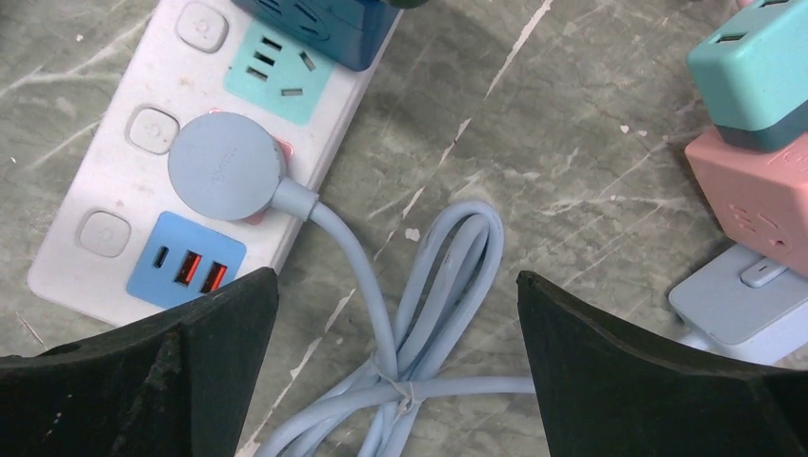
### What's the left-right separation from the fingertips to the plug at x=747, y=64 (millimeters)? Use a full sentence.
For the fingers to line up with the plug at x=747, y=64, the hand should shift 121 mm to the right.

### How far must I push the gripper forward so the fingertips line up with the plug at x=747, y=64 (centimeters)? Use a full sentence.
In the pointing direction, the distance still to close between the jaws and the plug at x=747, y=64 is 5.2 cm.

